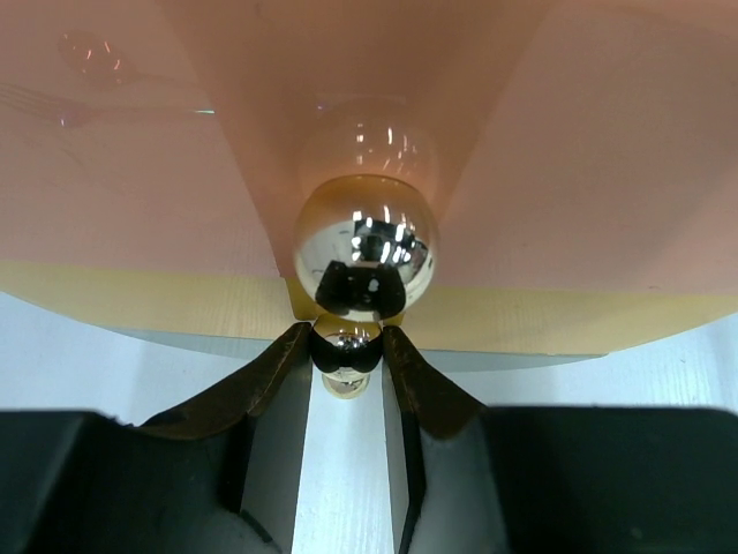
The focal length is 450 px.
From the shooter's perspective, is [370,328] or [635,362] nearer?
[370,328]

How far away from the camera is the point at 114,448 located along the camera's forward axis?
3.9 cm

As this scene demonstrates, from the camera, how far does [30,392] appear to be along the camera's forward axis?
24.8 cm

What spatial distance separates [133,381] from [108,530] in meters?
0.243

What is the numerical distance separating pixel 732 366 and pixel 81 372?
39.1cm

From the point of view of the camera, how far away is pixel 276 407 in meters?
0.090

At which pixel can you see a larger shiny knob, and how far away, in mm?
(364, 255), 94 mm

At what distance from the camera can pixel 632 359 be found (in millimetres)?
275

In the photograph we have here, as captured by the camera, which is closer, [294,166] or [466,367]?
[294,166]

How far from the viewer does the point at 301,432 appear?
0.420ft

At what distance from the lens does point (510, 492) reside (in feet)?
0.112

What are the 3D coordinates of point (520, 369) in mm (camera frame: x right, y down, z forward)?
(94, 51, 269)

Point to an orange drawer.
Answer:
[542,173]

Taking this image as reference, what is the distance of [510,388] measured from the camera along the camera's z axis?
0.870 ft

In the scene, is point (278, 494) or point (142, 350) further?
point (142, 350)

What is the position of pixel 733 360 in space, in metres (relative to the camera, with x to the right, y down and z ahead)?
(0.231, 0.048, 0.278)

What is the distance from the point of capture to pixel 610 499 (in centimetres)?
3.0

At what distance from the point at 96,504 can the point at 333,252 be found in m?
0.065

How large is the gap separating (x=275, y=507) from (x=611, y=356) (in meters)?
0.251
